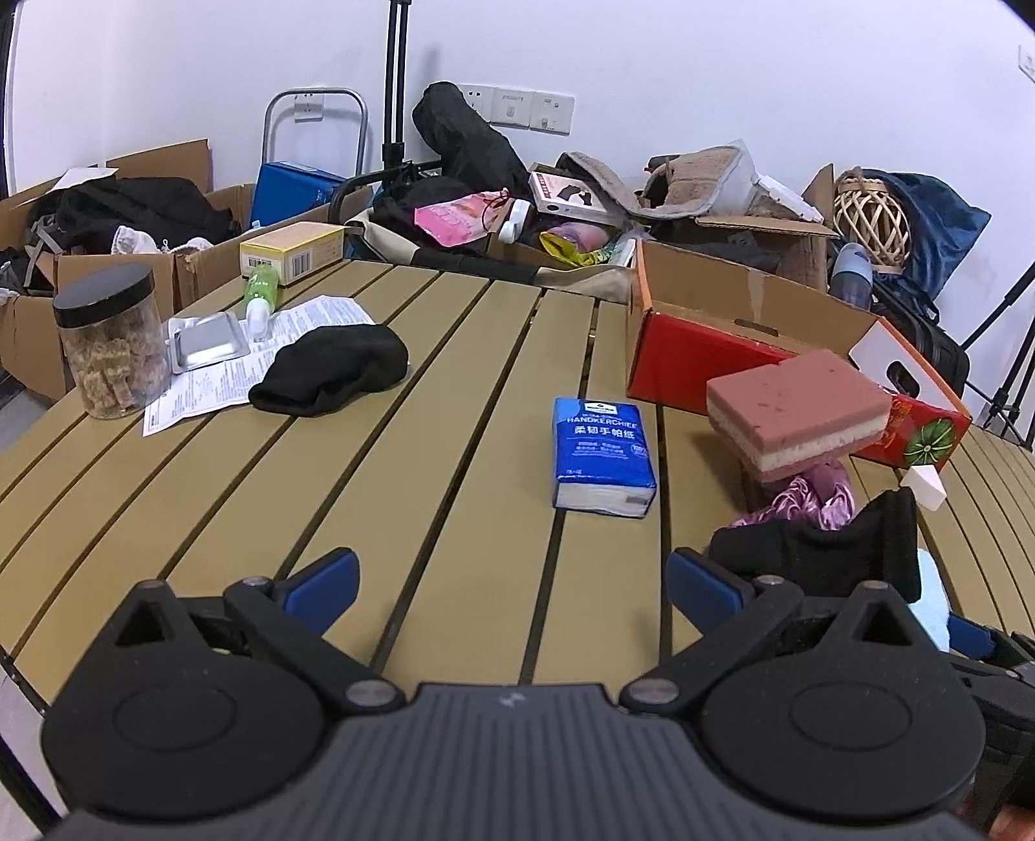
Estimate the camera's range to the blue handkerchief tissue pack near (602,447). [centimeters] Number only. 26.0
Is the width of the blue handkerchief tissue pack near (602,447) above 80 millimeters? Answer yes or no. no
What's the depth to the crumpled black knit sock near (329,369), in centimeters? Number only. 29.8
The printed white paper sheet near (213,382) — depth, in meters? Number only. 0.305
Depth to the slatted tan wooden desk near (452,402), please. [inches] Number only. 12.7
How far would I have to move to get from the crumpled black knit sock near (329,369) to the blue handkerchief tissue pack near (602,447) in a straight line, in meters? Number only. 0.180
